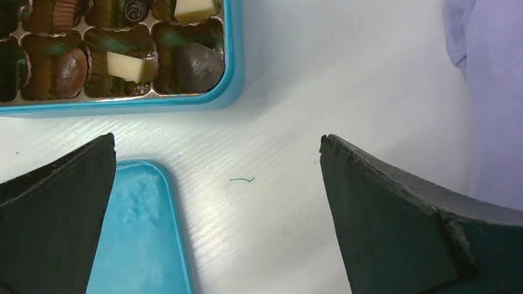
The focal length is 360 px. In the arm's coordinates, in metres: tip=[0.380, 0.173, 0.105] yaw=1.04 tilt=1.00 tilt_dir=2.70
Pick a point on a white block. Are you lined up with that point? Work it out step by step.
White block: pixel (196, 7)
Going straight down, the gripper lands at: (237, 140)
Gap right in the image ≈ -0.022 m
Gap up in the image ≈ 0.083 m
Image right, in the arm's axes = (cos(yaw), sin(yaw)) = (cos(1.04), sin(1.04)) = (0.506, 0.862)
Image up, in the arm's axes = (-sin(yaw), cos(yaw)) = (-0.862, 0.506)
Move = gap right * image right + gap up * image up = -0.022 * (0.506, 0.862) + 0.083 * (-0.862, 0.506) = (-0.083, 0.023) m
Goal = tip + move = (0.380, 0.173) + (-0.083, 0.023) = (0.297, 0.196) m
Length of the move = sqrt((-0.083)^2 + 0.023^2) = 0.086 m
Lined up (within 0.02 m)? 0.086 >= 0.02, so no
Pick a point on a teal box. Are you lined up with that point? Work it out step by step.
Teal box: pixel (4, 43)
Going straight down, the gripper lands at: (237, 140)
Gap right in the image ≈ -0.150 m
Gap up in the image ≈ 0.064 m
Image right, in the arm's axes = (cos(yaw), sin(yaw)) = (cos(1.04), sin(1.04)) = (0.506, 0.862)
Image up, in the arm's axes = (-sin(yaw), cos(yaw)) = (-0.862, 0.506)
Move = gap right * image right + gap up * image up = -0.150 * (0.506, 0.862) + 0.064 * (-0.862, 0.506) = (-0.131, -0.097) m
Goal = tip + move = (0.380, 0.173) + (-0.131, -0.097) = (0.249, 0.076) m
Length of the move = sqrt((-0.131)^2 + (-0.097)^2) = 0.163 m
Lined up (within 0.02 m)? 0.163 >= 0.02, so no
